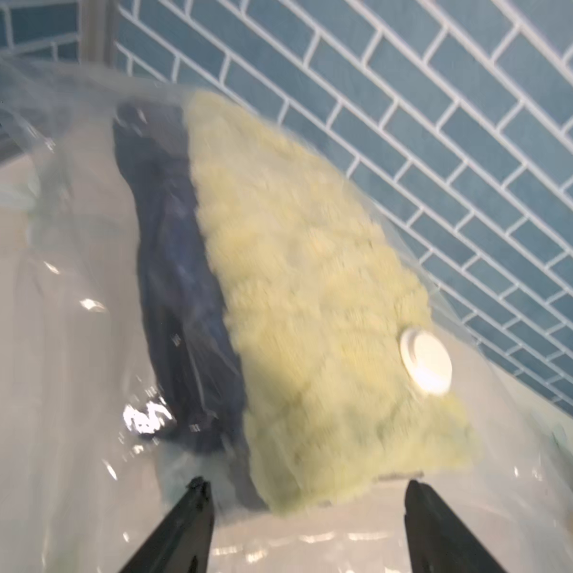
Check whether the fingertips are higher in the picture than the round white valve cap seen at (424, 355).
No.

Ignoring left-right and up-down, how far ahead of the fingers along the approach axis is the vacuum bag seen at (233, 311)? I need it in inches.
Estimated 3.7 in.

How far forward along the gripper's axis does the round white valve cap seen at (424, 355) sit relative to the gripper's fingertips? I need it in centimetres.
Still 13.7 cm.

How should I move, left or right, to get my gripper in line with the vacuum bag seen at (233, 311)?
Left for the vacuum bag seen at (233, 311).

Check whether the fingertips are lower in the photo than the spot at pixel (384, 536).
No.

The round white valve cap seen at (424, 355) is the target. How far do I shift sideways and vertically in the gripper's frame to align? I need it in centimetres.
The alignment correction needed for the round white valve cap seen at (424, 355) in gripper coordinates is 8.8 cm right and 5.1 cm down.

